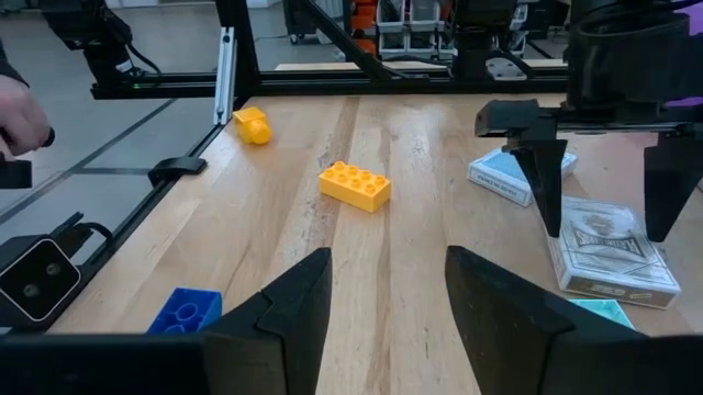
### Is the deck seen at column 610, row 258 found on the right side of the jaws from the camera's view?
Yes

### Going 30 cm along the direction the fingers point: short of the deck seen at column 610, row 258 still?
No

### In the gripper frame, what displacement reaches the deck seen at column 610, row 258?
16.7 cm right, 6.9 cm down and 11.9 cm forward

